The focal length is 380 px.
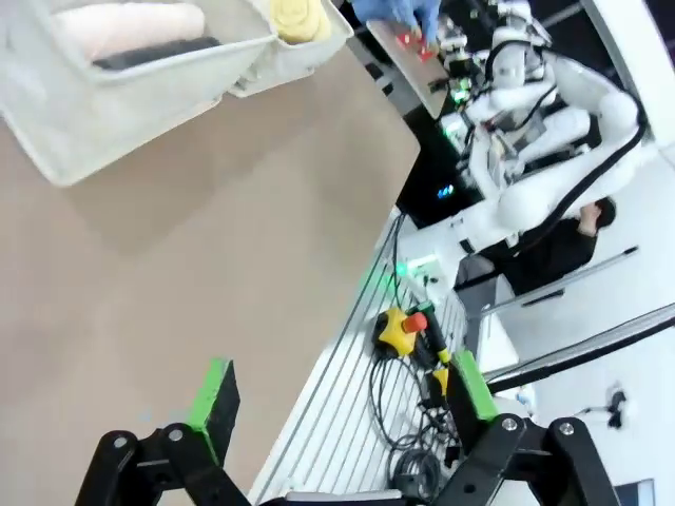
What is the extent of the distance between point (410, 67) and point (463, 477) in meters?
1.91

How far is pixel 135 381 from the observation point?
27.8cm

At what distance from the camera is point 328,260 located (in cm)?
53.2

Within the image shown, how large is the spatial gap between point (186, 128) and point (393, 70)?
5.197ft

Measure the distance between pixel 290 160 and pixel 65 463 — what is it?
47.6 cm

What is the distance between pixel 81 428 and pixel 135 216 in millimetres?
201

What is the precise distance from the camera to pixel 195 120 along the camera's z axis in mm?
436

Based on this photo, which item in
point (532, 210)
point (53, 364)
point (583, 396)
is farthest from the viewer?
point (583, 396)

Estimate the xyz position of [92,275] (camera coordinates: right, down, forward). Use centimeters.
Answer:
(-20.9, 1.4, 28.2)

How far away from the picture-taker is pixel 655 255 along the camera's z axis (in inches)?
88.84

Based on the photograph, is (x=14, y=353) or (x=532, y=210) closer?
(x=14, y=353)

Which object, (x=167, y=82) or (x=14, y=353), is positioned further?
(x=167, y=82)

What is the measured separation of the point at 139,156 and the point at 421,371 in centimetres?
75.2

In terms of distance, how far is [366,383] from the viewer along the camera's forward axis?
0.72 meters

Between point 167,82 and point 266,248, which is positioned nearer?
point 167,82

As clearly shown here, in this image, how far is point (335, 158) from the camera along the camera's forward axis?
2.143ft

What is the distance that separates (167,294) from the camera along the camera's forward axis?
0.33 m

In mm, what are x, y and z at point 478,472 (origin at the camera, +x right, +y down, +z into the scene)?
(35, 53, 80)

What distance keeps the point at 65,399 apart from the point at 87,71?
237mm

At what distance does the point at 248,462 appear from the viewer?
1.063 ft

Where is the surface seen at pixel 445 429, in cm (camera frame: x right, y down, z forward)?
(25.9, 40.7, 82.8)

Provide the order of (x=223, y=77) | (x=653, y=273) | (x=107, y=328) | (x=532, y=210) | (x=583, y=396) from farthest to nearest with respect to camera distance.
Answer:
(x=653, y=273) → (x=583, y=396) → (x=532, y=210) → (x=223, y=77) → (x=107, y=328)

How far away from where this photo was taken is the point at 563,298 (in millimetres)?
2666
